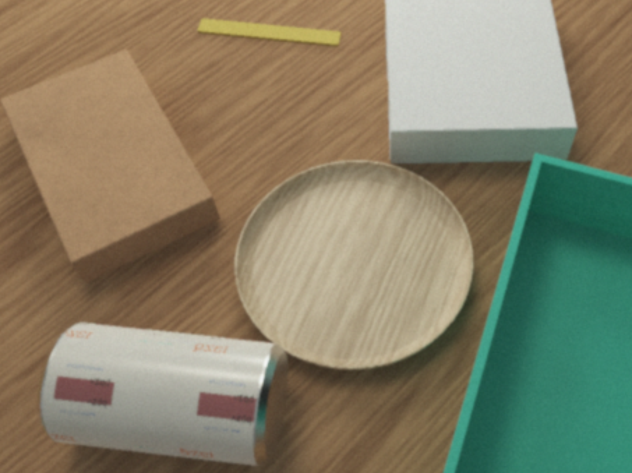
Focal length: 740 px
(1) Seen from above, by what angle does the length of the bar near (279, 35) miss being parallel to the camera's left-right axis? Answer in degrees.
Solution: 11
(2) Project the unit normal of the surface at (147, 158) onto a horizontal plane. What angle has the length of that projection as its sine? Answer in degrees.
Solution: 0
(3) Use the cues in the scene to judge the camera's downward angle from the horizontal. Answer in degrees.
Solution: 59
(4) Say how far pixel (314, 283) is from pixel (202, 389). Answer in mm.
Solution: 122
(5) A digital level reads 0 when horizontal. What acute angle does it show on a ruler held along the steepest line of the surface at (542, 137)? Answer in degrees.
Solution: 90
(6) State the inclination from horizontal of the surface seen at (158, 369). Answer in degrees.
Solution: 2
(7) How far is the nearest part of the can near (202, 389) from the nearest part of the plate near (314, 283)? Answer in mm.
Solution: 9
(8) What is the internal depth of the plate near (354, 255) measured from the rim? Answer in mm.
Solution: 11
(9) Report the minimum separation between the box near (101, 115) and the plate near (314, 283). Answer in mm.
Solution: 24
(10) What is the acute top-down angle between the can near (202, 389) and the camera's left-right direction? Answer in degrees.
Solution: 9
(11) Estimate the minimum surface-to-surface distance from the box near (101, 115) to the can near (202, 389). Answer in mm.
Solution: 52
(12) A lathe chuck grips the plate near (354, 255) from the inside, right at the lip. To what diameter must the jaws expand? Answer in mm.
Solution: 152
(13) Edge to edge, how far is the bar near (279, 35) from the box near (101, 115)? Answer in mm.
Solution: 62
